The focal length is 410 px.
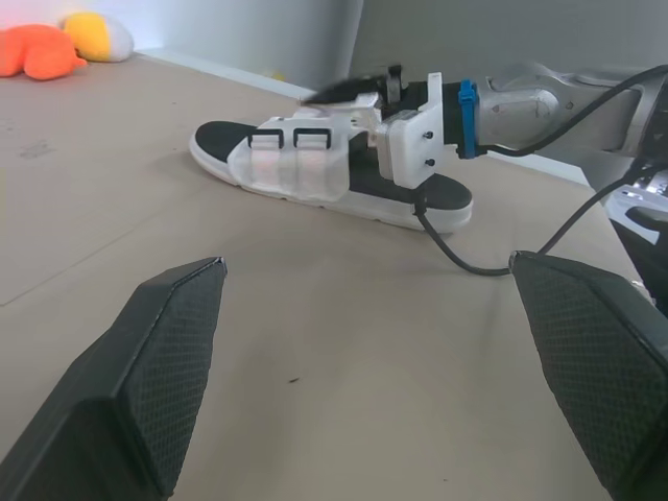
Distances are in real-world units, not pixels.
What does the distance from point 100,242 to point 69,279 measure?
0.129ft

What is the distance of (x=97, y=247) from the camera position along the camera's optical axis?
0.262 metres

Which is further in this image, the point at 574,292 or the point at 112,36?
the point at 112,36

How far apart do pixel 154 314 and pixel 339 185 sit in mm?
268

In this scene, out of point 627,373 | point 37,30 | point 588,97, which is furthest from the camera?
point 37,30

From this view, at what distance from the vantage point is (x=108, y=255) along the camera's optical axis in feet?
0.847

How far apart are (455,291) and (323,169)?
0.136 m

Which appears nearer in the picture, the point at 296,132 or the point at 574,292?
the point at 574,292

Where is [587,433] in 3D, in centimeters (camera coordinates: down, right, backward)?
(3.3, 4.5, -7.2)

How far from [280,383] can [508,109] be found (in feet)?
0.765

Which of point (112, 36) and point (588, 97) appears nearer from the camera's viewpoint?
point (588, 97)

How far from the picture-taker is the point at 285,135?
1.065 ft

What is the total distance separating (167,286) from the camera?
0.073m

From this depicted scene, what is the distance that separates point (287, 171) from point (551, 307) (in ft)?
0.875

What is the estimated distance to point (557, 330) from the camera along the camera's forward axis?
0.267 ft

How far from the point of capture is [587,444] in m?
0.073

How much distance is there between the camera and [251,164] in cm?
33.3

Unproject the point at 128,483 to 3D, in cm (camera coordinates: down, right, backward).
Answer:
(3.5, -3.1, -6.1)

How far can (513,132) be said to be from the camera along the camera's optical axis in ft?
0.947

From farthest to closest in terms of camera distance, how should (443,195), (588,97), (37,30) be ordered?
(37,30) → (443,195) → (588,97)

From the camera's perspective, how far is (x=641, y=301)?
67 millimetres

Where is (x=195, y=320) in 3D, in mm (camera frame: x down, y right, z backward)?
(14, -28, -81)

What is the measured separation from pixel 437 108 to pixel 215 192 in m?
0.194
